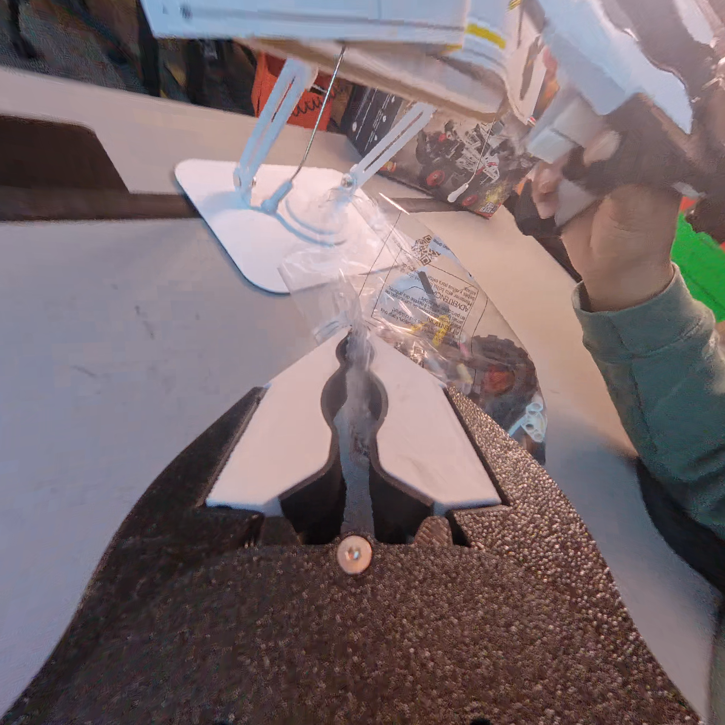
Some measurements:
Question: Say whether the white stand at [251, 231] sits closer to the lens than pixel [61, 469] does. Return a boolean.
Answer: False

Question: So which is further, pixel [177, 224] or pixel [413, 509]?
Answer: Pixel [177, 224]

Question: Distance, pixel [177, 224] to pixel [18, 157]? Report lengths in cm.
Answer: Approx. 10.4 cm

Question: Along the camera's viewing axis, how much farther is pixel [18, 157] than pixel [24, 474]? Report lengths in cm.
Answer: Approx. 8.0 cm

